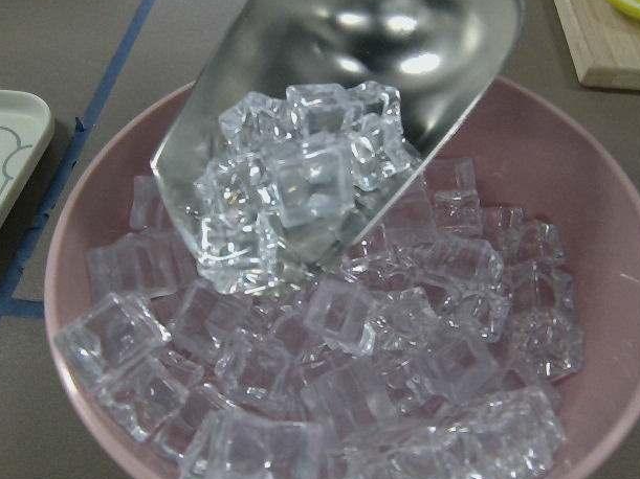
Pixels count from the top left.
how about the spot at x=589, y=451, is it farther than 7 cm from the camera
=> yep
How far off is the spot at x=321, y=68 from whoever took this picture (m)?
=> 0.200 m
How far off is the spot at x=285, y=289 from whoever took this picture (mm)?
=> 156 mm
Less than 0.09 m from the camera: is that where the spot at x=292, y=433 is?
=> nope
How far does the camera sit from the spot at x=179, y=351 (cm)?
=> 17.7 cm
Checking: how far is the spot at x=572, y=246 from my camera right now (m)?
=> 0.204 m
